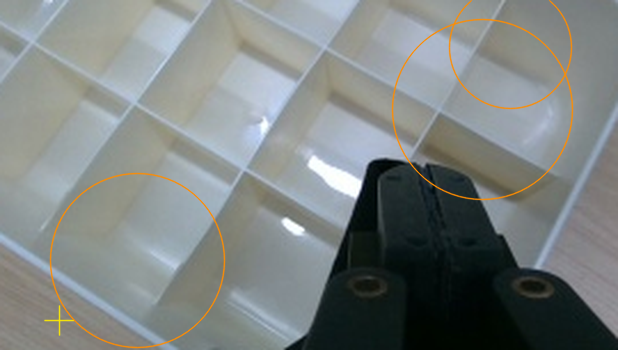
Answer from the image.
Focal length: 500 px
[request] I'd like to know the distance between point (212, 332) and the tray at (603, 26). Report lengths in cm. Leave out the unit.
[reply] 20.4
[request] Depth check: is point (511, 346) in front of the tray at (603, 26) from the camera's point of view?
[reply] Yep.
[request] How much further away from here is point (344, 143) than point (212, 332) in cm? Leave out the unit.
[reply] 4.7
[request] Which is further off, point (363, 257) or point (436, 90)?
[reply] point (436, 90)
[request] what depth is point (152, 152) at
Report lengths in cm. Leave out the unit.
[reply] 25.6
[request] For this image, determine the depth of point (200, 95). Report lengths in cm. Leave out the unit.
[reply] 26.8
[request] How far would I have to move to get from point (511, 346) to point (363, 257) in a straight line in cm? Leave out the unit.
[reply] 3.1
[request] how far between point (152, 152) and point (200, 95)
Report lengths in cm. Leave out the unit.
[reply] 3.8
